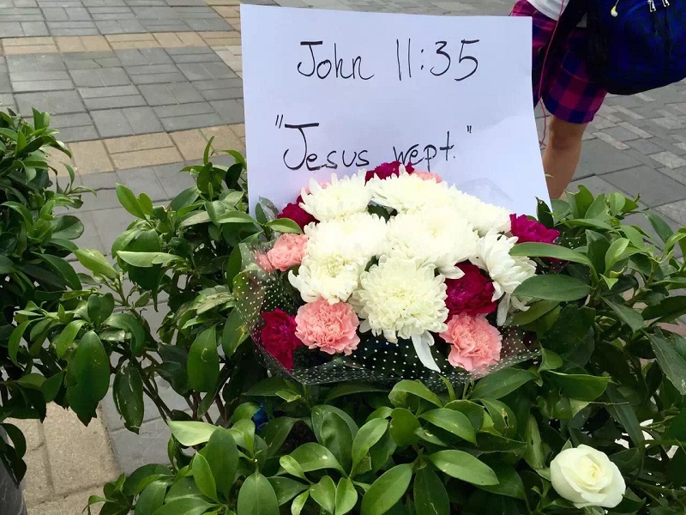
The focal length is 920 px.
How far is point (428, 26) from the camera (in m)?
1.108
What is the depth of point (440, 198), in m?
1.027
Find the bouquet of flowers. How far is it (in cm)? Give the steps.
Location: (390, 281)
Opposite edges: (241, 297), (537, 266)
Size in the image = √((537 − 241)² + (297 − 266)²) = 298 px
Actual size ≈ 30.1 cm
Depth = focal length × actual size / size in the image = 920 × 30.1 / 298 = 92.9 cm
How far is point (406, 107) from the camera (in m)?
1.120
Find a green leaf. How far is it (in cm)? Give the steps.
Location: (87, 377)
Opposite edges: (83, 422), (92, 331)
Size in the image = √((92 − 83)² + (422 − 331)²) = 91 px
Actual size ≈ 9.8 cm
Depth = focal length × actual size / size in the image = 920 × 9.8 / 91 = 99.1 cm
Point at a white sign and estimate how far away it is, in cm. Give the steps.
Location: (390, 99)
Opposite edges: (243, 84), (532, 115)
Size in the image = √((532 − 243)² + (115 − 84)²) = 291 px
Actual size ≈ 34.9 cm
Depth = focal length × actual size / size in the image = 920 × 34.9 / 291 = 110.3 cm
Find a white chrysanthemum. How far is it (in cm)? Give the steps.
Location: (401, 299)
Opposite edges: (352, 295), (444, 304)
Size in the image = √((444 − 352)² + (304 − 295)²) = 92 px
Actual size ≈ 9.0 cm
Depth = focal length × actual size / size in the image = 920 × 9.0 / 92 = 90.0 cm
